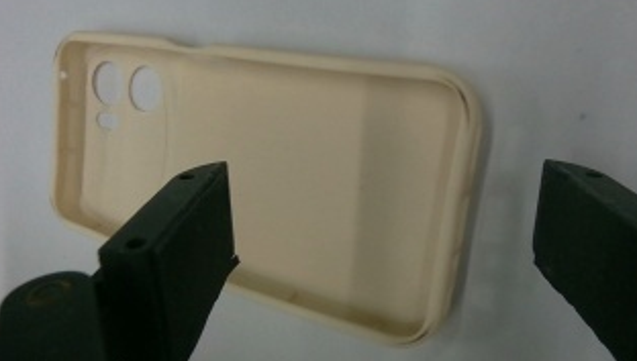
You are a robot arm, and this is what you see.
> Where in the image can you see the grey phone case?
I can't spot any grey phone case.
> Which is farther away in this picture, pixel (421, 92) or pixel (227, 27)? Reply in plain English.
Pixel (227, 27) is farther.
